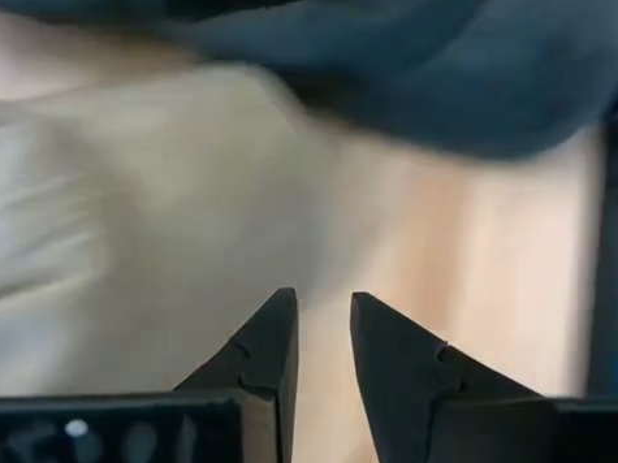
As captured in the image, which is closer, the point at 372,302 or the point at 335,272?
the point at 372,302

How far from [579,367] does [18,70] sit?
32.7 cm

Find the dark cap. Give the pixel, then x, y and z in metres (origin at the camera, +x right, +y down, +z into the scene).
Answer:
[457, 63], at (0.074, -0.085, 0.215)

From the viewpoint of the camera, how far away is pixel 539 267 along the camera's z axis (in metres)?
0.231

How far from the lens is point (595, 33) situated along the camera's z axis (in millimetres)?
219

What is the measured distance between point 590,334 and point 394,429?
0.656 feet

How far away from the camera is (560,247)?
235 mm

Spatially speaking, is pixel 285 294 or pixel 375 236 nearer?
pixel 285 294

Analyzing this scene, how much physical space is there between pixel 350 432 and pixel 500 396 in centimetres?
15.4

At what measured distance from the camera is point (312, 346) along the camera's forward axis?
7.97 inches

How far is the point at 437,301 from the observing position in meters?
0.217

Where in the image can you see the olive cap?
(25, 220)

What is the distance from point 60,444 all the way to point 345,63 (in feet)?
0.670

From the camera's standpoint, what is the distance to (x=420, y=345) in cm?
7.6

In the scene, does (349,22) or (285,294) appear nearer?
(285,294)

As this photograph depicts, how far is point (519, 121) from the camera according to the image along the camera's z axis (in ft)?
0.762

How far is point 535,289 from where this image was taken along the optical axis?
0.746ft

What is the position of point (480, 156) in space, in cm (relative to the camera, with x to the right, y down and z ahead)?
(9.6, -4.2, 24.0)

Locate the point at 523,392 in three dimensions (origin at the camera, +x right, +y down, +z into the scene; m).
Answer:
(0.031, 0.023, 0.062)
